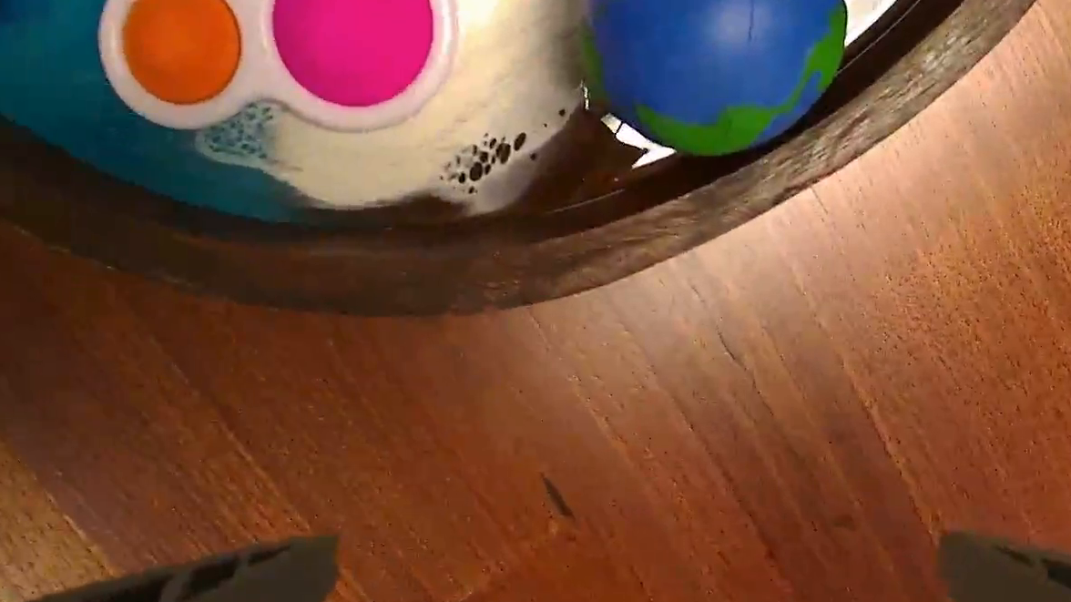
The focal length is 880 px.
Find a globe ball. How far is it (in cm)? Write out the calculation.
Location: (714, 20)
Edge pixels: (587, 13), (846, 30)
Apparent span = √((846 - 587)² + (30 - 13)²) = 260 px
Real span ≈ 5.9 cm
Distance from the camera = focal length × real span / apparent span = 880 × 5.9 / 260 = 20.0 cm
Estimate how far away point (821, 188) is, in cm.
27.7
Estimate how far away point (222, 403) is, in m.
0.277
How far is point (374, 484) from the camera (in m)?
0.289
